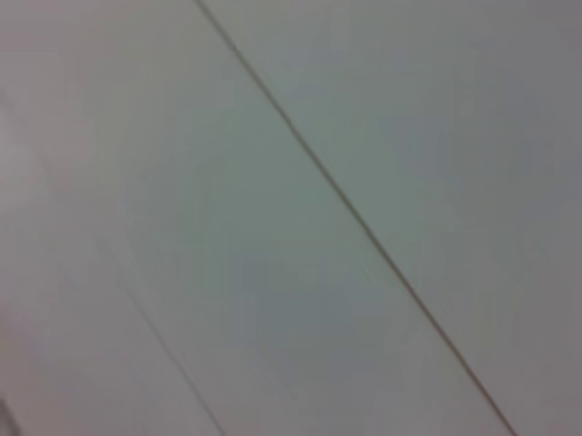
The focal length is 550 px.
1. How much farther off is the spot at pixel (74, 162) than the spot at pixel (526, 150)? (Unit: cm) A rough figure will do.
around 32 centimeters
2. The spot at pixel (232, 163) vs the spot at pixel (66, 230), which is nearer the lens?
the spot at pixel (232, 163)
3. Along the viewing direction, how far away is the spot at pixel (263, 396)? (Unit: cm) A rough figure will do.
around 64 centimeters
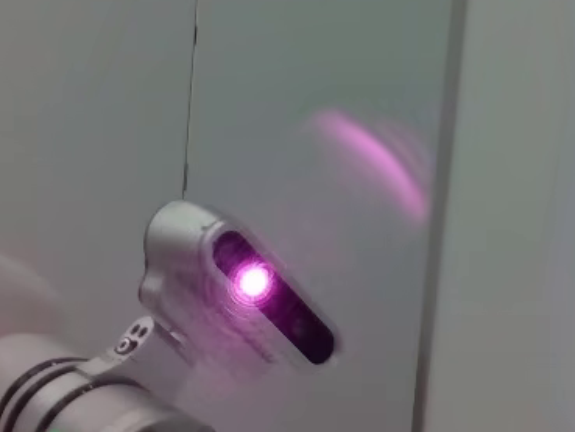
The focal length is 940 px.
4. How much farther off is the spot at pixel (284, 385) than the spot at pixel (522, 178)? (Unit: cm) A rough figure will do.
around 33 centimeters
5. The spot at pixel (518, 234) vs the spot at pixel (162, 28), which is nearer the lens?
the spot at pixel (518, 234)
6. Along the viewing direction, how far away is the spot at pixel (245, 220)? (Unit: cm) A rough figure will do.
around 144 centimeters
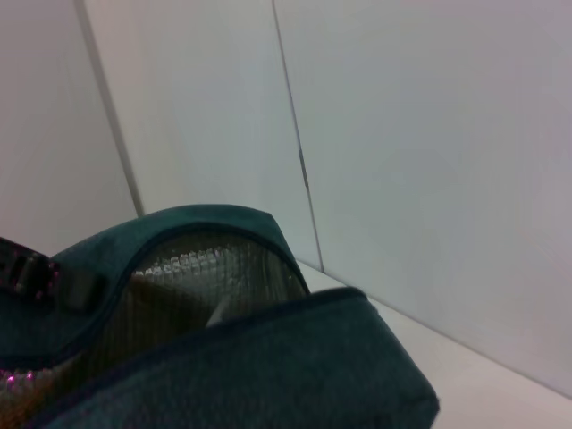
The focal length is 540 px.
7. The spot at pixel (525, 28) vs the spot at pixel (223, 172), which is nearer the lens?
the spot at pixel (525, 28)
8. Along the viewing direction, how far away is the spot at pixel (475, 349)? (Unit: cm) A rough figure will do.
around 45 centimeters
